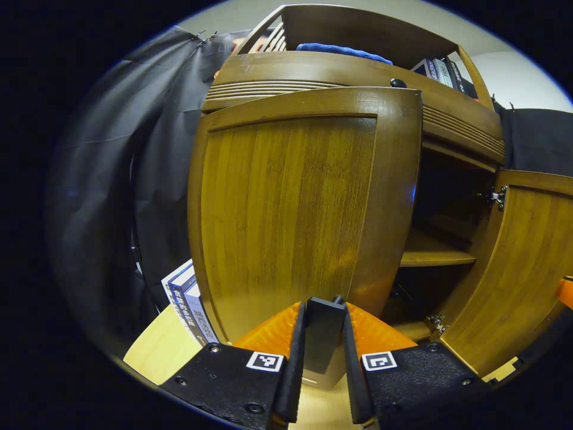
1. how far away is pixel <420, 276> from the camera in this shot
about 45.0 cm
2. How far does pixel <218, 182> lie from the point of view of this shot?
about 21.9 cm
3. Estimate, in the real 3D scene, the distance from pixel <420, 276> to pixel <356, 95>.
about 58.4 cm
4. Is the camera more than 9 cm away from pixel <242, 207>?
yes
